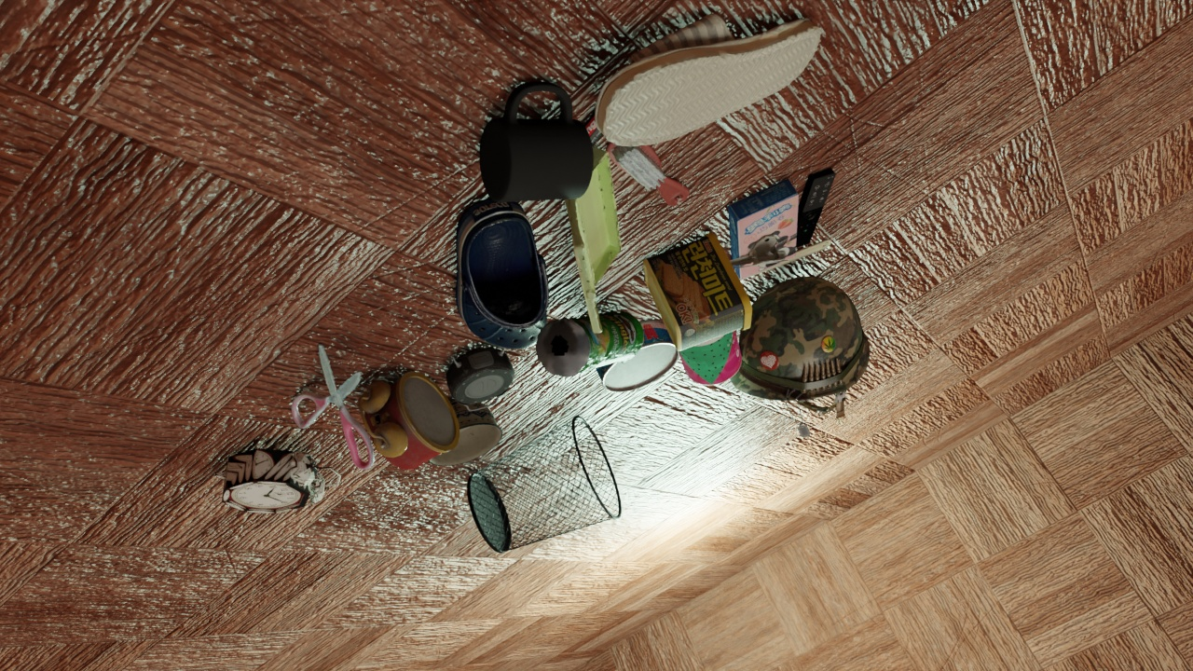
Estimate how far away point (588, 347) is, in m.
1.069
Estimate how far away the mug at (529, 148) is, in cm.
82.8
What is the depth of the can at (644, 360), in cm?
130.4
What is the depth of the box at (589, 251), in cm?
96.3
